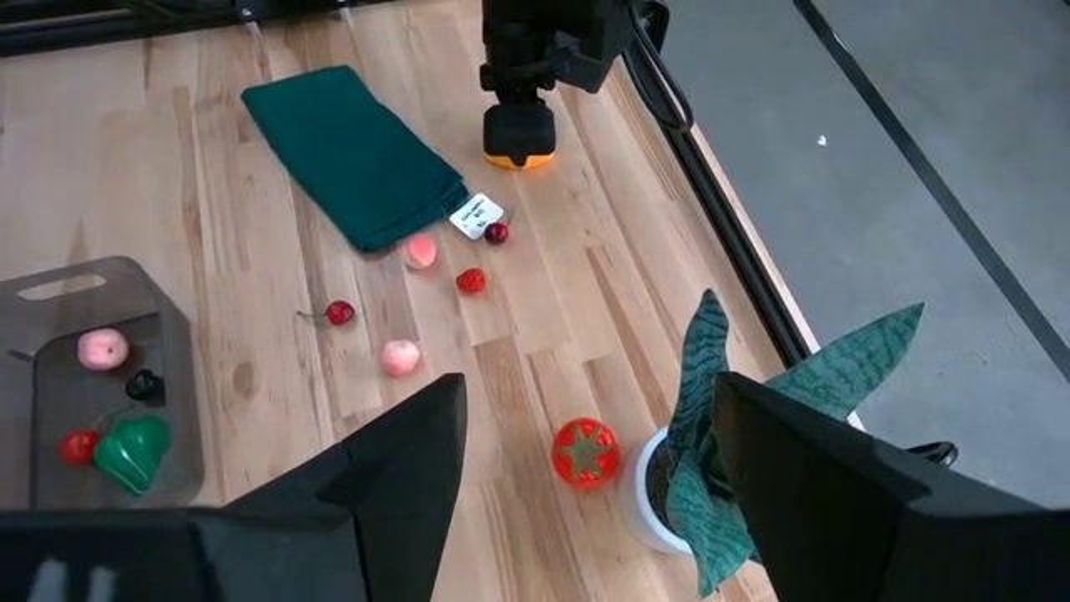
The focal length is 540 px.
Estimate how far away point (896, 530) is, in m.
0.057
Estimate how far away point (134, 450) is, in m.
0.393
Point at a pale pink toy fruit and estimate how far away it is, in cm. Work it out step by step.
Location: (102, 343)
Endpoints: (103, 328), (103, 370)
Span in the image = 370 - 328 = 42 px
Real span: about 3.4 cm
Depth = focal length * real span / span in the image = 540 * 3.4 / 42 = 43.7 cm
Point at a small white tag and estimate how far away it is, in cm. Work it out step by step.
Location: (477, 214)
Endpoints: (461, 229), (492, 201)
Span in the image = sqrt((492 - 461)^2 + (229 - 201)^2) = 42 px
Real span: about 4.5 cm
Depth = focal length * real span / span in the image = 540 * 4.5 / 42 = 57.9 cm
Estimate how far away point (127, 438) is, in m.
0.394
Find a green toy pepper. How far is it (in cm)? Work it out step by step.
Location: (127, 454)
Endpoints: (112, 430), (159, 465)
Span in the image = sqrt((159 - 112)^2 + (465 - 430)^2) = 59 px
Real span: about 4.1 cm
Depth = focal length * real span / span in the image = 540 * 4.1 / 59 = 37.5 cm
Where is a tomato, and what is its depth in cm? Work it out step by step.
Location: (585, 454)
Endpoints: (570, 424), (600, 484)
Span in the image = sqrt((600 - 570)^2 + (484 - 424)^2) = 67 px
Real span: about 5.1 cm
Depth = focal length * real span / span in the image = 540 * 5.1 / 67 = 41.1 cm
